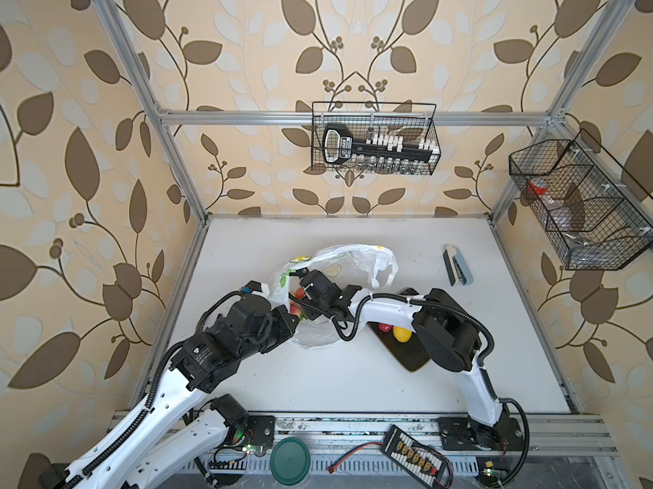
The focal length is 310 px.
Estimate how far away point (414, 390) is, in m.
0.819
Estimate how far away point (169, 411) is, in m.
0.444
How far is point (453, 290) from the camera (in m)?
1.002
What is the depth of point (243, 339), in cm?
53.2
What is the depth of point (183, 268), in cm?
114.0
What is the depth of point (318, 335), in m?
0.872
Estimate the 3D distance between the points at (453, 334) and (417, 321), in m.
0.077
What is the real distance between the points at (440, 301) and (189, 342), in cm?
43.9
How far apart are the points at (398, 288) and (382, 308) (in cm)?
42.3
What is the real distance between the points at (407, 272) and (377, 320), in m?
0.468
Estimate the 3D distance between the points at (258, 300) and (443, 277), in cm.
72.5
